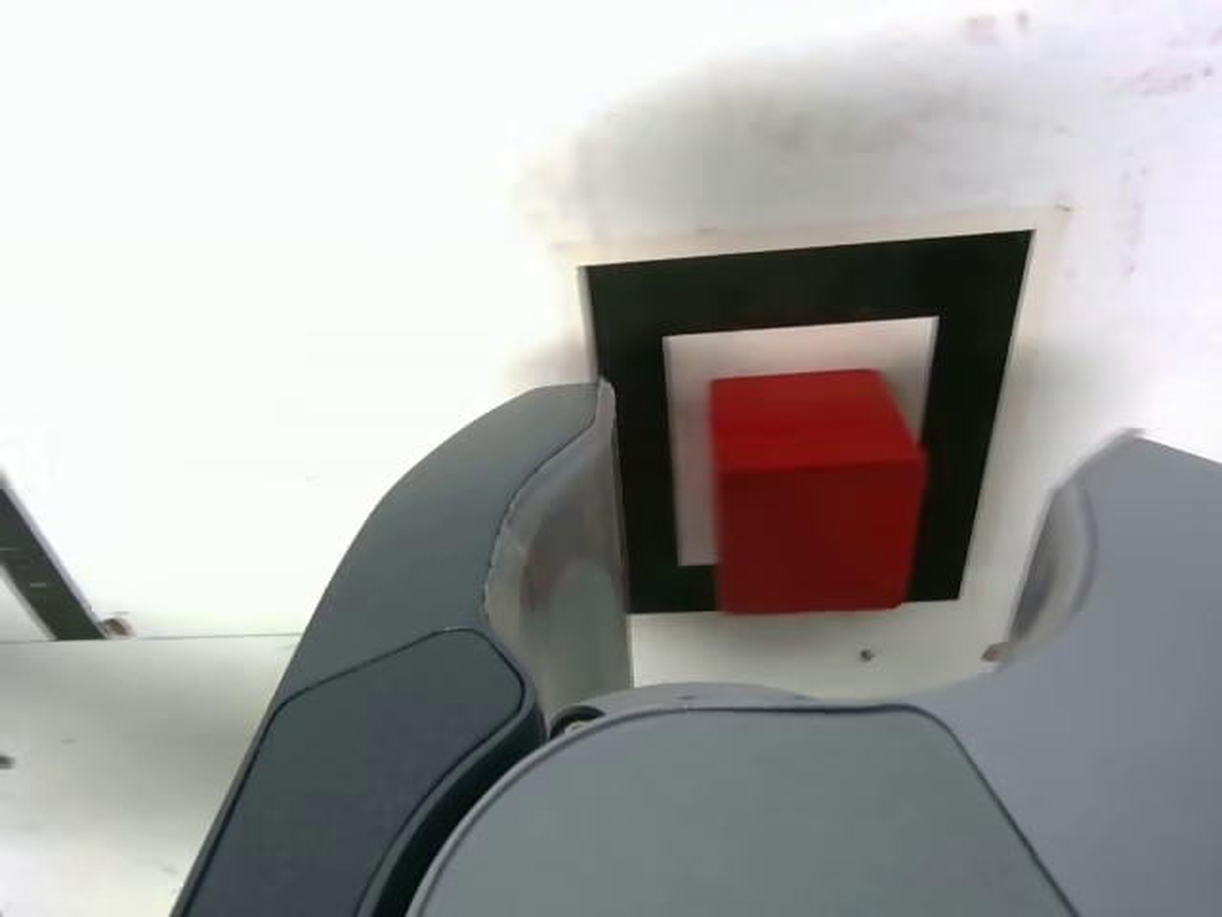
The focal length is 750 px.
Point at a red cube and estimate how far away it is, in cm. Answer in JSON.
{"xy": [816, 457], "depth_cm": 14.9}
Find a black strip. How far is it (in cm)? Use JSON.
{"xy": [27, 562], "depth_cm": 22.4}
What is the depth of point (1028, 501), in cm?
19.5
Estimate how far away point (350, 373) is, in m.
0.184
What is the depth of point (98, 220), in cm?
16.7
